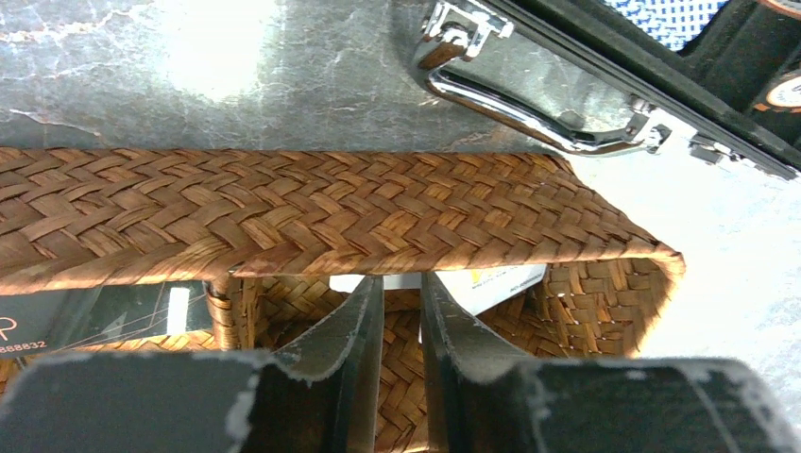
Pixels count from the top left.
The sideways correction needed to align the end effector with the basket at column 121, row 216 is 0.08 m left.
